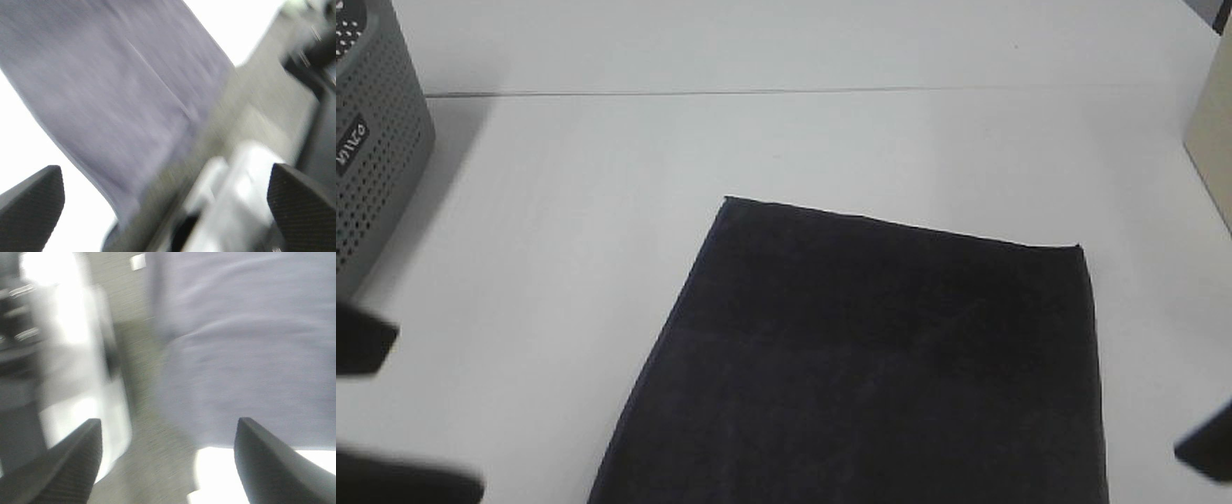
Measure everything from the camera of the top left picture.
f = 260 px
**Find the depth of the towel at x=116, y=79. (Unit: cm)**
~38.6cm

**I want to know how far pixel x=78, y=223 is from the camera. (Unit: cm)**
~30.7cm

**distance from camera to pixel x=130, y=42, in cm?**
~41.5cm

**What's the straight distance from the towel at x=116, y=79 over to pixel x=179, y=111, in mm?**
~106mm

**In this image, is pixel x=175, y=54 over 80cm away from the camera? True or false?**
False

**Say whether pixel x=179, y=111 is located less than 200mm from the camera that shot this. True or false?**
False

